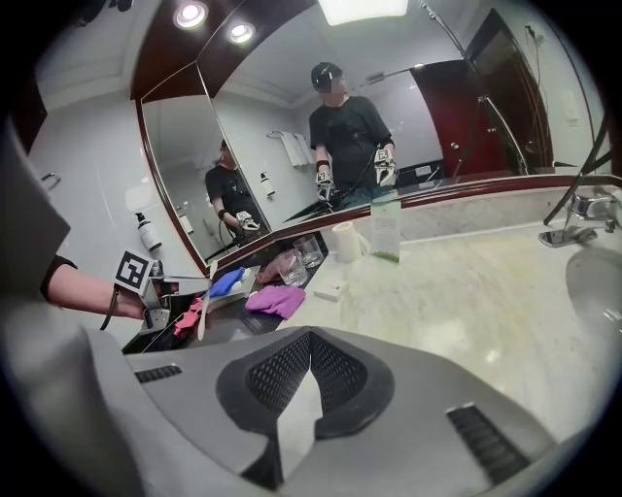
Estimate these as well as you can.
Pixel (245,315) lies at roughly 0.39 m from the camera.
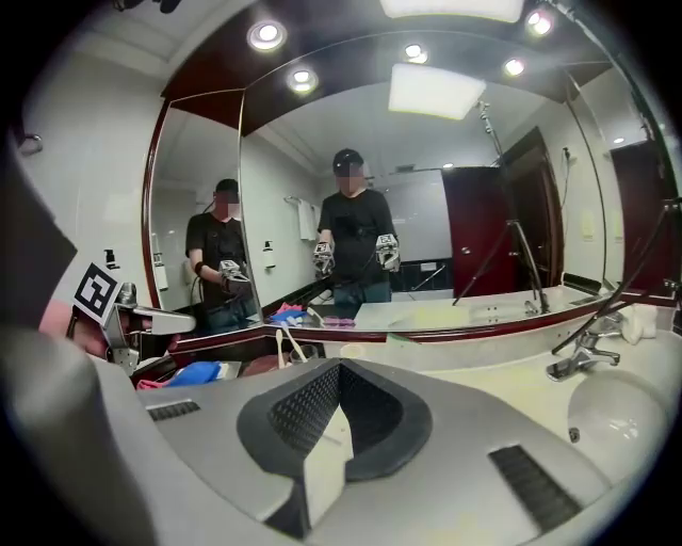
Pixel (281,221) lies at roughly 1.12 m from the camera.
